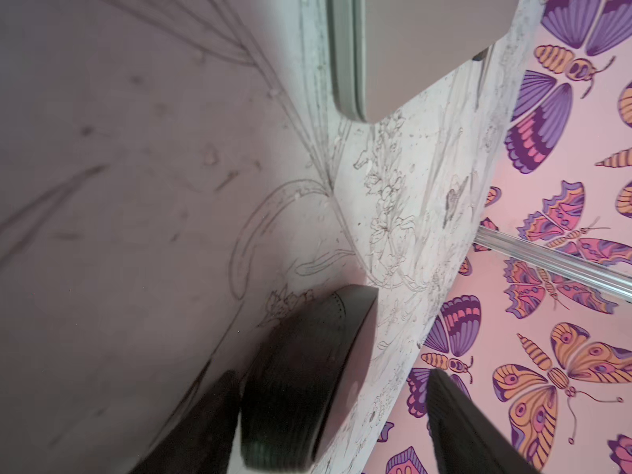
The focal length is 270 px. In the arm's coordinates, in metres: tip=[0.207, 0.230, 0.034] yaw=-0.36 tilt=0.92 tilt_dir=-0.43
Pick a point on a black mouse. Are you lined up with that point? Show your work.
Black mouse: at (309, 371)
Spot straight below the gripper: (275, 339)
Gap right in the picture ≈ -0.006 m (measured in the arm's xy plane; from this camera angle, the point appears right of the landing spot)
Gap up in the picture ≈ 0.008 m (measured in the arm's xy plane; from this camera angle, the point appears below the landing spot)
Picture right, in the arm's axes = (cos(yaw), sin(yaw)) = (cos(-0.36), sin(-0.36)) = (0.936, -0.352)
Picture up, in the arm's axes = (-sin(yaw), cos(yaw)) = (0.352, 0.936)
Move = gap right × picture right + gap up × picture up = -0.006 × (0.936, -0.352) + 0.008 × (0.352, 0.936) = (-0.003, 0.010) m
Goal = tip + move = (0.207, 0.230) + (-0.003, 0.010) = (0.204, 0.240) m
Distance to move = √((-0.003)² + 0.010²) = 0.010 m
Lined up (within 0.02 m)? 0.010 < 0.02, so yes
